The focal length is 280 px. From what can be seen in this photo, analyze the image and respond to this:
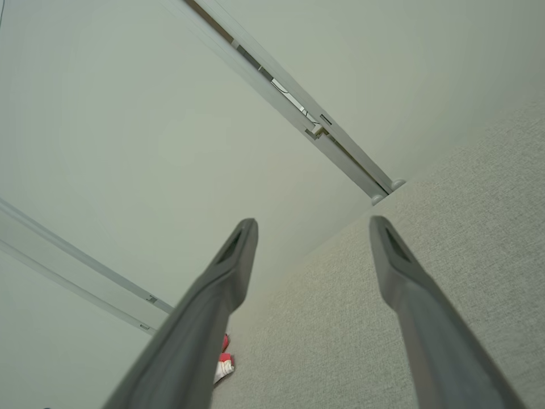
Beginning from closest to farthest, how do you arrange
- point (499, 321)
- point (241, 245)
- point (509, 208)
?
point (241, 245), point (499, 321), point (509, 208)

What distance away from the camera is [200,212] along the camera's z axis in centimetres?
92.5

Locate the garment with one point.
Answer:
(223,363)

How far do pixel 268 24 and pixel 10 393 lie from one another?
129.2 cm

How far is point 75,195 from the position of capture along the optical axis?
101.5cm

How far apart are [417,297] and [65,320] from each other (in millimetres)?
1273

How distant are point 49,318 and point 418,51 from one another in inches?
52.98

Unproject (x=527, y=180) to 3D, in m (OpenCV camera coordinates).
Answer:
(0.237, -0.023, 0.233)

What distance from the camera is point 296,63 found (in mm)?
623

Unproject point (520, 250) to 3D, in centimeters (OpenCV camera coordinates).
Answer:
(19.7, 3.7, 20.0)

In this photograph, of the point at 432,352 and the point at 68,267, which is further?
the point at 68,267

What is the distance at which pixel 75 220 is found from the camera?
108.5cm

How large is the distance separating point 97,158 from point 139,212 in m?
0.206

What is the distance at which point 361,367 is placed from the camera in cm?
25.7

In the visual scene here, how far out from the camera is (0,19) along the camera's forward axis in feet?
2.397

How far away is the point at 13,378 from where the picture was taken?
0.878m

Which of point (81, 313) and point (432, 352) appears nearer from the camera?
point (432, 352)

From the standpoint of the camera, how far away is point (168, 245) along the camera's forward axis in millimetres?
1043
